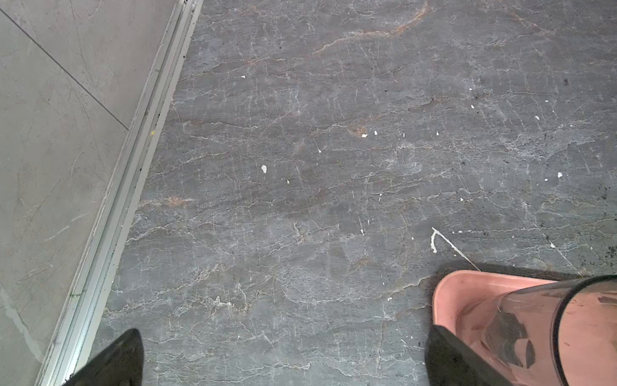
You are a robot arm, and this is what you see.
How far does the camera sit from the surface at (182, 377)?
About 28.2 centimeters.

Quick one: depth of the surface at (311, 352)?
About 28.9 centimeters.

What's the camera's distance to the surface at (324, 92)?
About 38.2 centimeters.

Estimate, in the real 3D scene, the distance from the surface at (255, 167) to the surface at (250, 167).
About 0.7 centimeters.

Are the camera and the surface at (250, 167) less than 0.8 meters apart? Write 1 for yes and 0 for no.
1

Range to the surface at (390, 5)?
About 42.5 centimeters.

